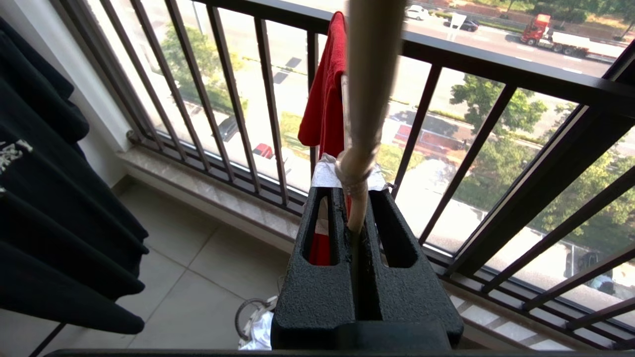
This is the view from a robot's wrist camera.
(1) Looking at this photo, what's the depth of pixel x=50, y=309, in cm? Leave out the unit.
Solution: 60.8
